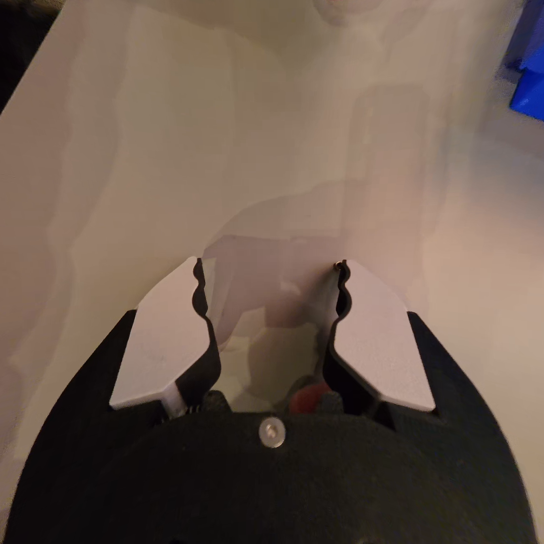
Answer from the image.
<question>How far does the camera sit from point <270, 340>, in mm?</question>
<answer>143</answer>
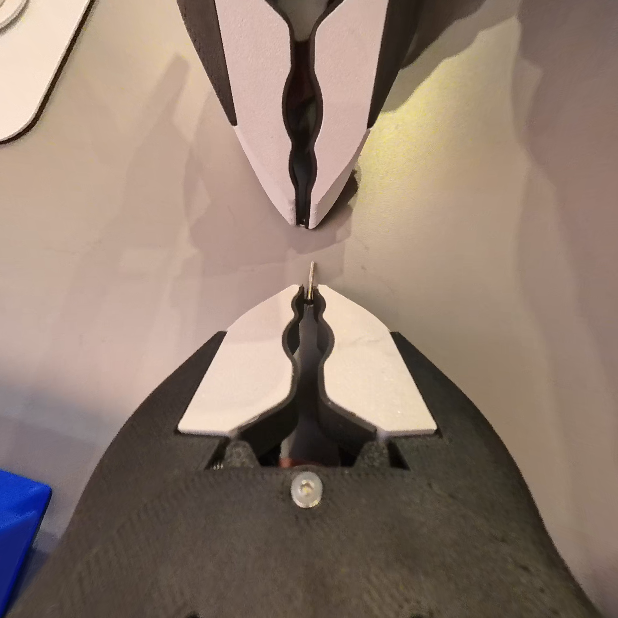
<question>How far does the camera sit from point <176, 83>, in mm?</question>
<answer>182</answer>
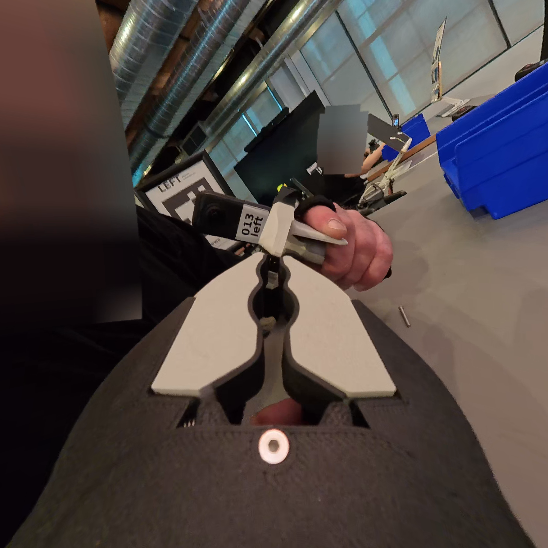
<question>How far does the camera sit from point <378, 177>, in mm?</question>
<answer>1657</answer>
